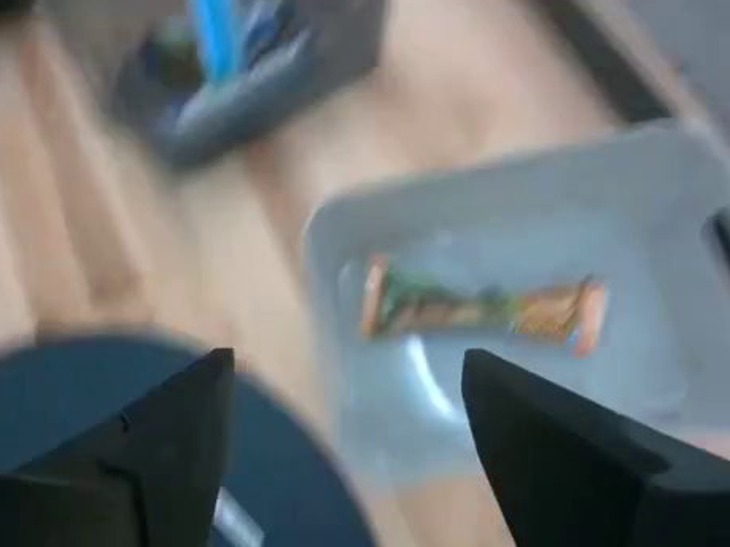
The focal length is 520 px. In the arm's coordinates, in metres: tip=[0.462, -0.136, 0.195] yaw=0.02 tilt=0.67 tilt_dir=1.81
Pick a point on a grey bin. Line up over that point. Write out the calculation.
Grey bin: pixel (102, 19)
Spot straight below the gripper: (378, 409)
Error right in the picture ≈ -0.182 m
Error up in the picture ≈ 0.267 m
Picture right, in the arm's axes = (cos(yaw), sin(yaw)) = (cos(0.02), sin(0.02)) = (1.000, 0.020)
Picture up, in the arm's axes = (-sin(yaw), cos(yaw)) = (-0.020, 1.000)
Move = error right * picture right + error up * picture up = -0.182 * (1.000, 0.020) + 0.267 * (-0.020, 1.000) = (-0.187, 0.263) m
Target = tip + move = (0.462, -0.136) + (-0.187, 0.263) = (0.275, 0.127) m
Length of the move = sqrt((-0.187)^2 + 0.263^2) = 0.323 m
Lined up before moving (within 0.02 m)? 0.323 >= 0.02, so no
